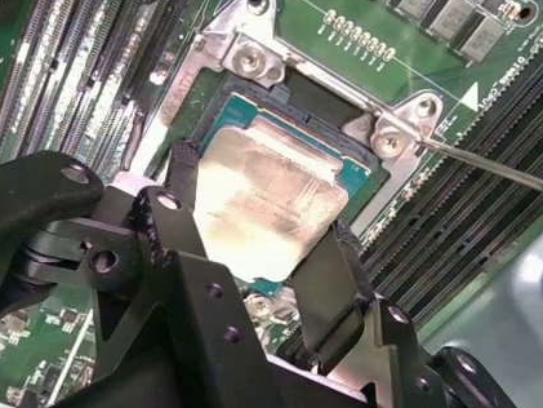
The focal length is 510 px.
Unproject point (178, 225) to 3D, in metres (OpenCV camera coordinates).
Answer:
(-0.019, 0.004, 0.105)

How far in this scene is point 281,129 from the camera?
14.1 cm

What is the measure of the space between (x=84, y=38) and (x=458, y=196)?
12.0 centimetres

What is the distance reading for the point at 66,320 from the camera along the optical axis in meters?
0.183

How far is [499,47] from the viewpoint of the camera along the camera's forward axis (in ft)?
0.475

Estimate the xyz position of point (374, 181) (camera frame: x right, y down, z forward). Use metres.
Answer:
(0.031, -0.007, 0.161)

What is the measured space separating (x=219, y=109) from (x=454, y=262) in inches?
3.76

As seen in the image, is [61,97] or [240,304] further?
[61,97]

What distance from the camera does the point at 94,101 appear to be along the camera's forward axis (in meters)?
0.142

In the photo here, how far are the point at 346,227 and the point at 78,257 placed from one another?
0.270ft

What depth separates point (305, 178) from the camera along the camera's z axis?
0.142 metres

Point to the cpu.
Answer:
(270,196)

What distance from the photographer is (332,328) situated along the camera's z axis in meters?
0.128

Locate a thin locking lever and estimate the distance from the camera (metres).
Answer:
[541, 183], 0.112 metres

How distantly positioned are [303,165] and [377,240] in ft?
0.155

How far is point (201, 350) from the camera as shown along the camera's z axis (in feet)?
0.231

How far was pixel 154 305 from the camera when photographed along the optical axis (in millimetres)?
88

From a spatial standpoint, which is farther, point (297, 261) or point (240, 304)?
point (297, 261)
